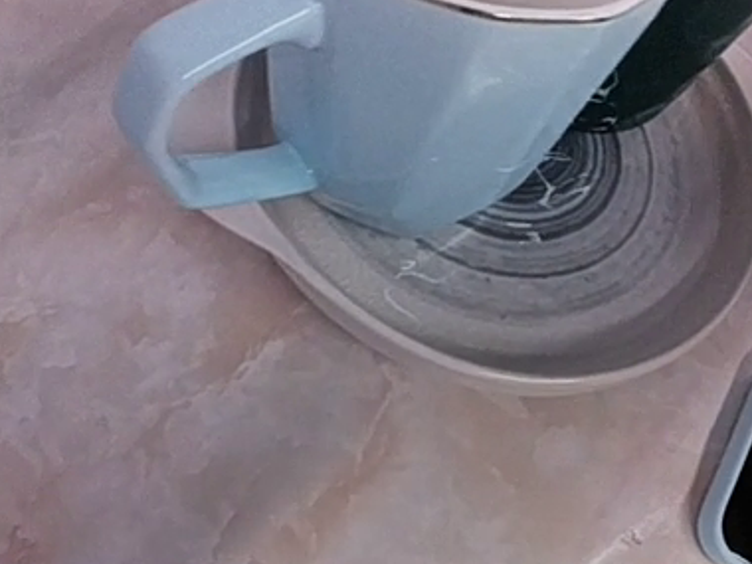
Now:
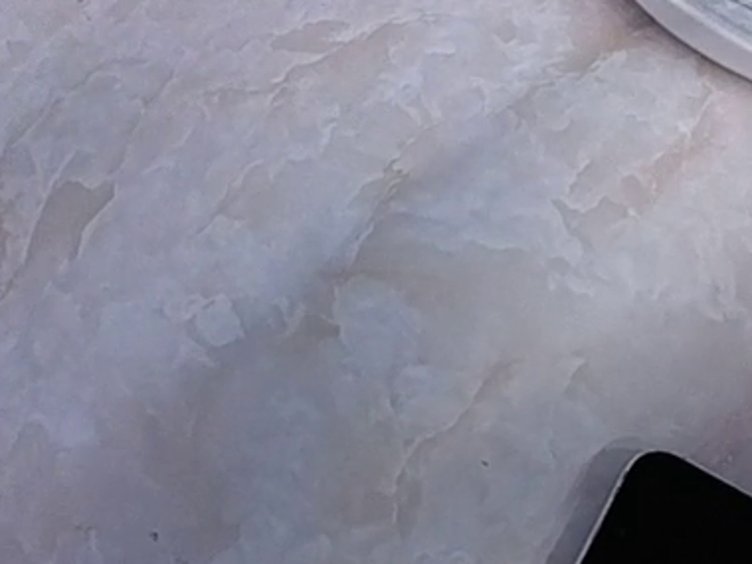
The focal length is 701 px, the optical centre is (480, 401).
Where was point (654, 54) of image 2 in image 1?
[319, 340]
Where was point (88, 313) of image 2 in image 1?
out of view
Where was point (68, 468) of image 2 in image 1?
out of view
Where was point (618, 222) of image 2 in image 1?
out of view
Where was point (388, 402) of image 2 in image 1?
out of view
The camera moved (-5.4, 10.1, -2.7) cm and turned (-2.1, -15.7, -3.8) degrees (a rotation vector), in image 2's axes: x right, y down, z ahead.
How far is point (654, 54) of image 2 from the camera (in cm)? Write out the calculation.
In image 1: (319, 340)
Lens distortion: too large to triangulate
Depth ≈ 23.2 cm
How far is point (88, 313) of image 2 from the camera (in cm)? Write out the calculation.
In image 1: out of view, so can't triangulate
Depth ≈ 21.3 cm
